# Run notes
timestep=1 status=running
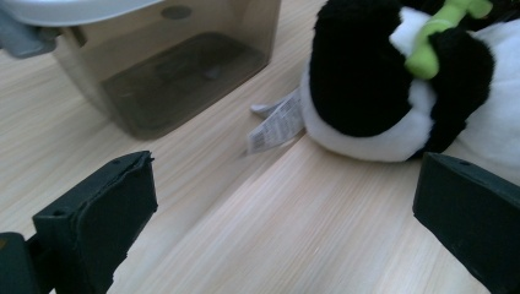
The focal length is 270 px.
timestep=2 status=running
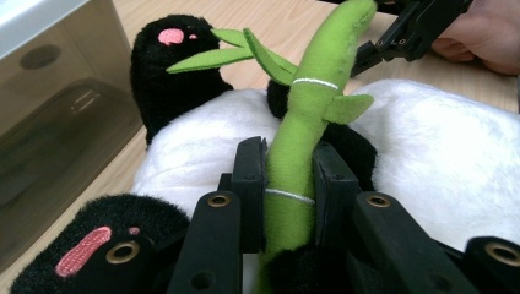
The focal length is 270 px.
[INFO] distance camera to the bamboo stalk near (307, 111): 4 in
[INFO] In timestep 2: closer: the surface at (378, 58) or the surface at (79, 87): the surface at (79, 87)
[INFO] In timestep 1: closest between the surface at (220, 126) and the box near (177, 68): the box near (177, 68)
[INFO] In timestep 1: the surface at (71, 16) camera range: 6 in
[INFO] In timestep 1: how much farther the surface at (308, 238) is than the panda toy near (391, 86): 1 in
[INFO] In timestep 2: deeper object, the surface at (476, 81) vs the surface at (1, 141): the surface at (476, 81)
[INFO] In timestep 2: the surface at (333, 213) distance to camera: 3 in
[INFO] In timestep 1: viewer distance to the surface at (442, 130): 7 in
